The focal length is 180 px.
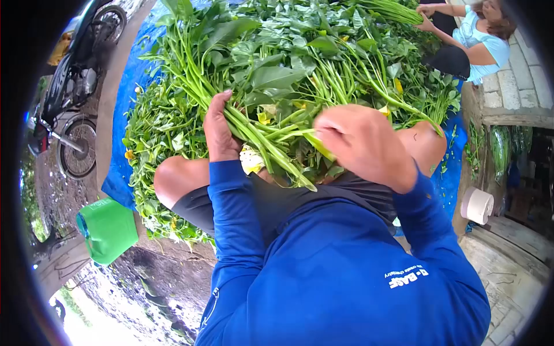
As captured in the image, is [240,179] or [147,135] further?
[147,135]

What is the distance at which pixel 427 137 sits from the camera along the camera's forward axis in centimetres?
34.3

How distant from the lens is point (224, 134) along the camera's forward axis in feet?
0.986

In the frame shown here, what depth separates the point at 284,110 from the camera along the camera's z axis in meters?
0.487

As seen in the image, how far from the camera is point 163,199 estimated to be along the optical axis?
0.311m

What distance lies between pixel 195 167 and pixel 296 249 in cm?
24.6

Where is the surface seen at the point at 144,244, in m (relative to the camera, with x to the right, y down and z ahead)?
(-0.934, 0.412, 0.758)

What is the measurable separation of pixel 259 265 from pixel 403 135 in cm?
46.3

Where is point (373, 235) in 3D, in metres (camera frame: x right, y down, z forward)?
(0.135, 0.097, 0.269)

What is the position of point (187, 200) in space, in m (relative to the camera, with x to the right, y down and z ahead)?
(-0.222, 0.047, 0.324)

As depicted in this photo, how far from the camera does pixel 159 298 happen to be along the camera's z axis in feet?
3.615

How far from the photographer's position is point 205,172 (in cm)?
31.8

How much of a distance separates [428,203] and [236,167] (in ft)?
1.140

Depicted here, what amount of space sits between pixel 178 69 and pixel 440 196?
4.443 ft

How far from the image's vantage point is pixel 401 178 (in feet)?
0.650

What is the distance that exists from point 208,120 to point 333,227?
0.296m

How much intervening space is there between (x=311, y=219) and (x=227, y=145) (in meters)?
0.209

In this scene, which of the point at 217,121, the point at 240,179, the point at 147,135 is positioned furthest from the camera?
the point at 147,135

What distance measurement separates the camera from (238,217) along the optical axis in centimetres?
32.6

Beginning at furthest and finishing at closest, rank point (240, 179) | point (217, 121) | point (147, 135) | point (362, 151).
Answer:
point (147, 135) > point (240, 179) > point (217, 121) > point (362, 151)

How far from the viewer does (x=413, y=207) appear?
224 mm

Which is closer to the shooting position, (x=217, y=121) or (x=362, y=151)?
(x=362, y=151)
